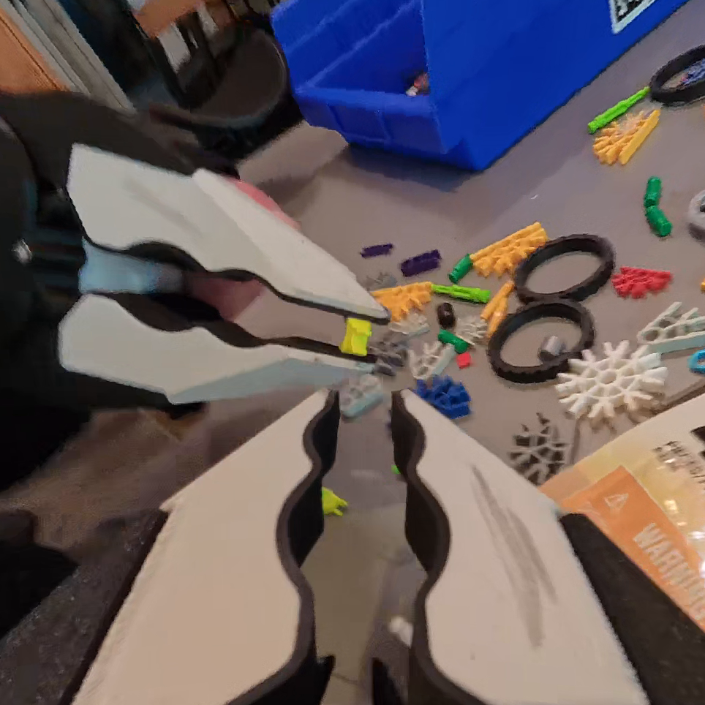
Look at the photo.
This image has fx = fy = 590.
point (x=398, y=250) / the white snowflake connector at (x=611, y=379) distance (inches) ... 7.2
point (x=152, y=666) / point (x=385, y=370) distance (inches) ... 9.1
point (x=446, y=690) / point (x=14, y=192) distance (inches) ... 7.3
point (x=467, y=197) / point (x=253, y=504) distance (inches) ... 12.5
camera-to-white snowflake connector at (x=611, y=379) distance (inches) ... 8.7
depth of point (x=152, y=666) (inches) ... 2.6
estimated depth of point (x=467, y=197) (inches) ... 14.9
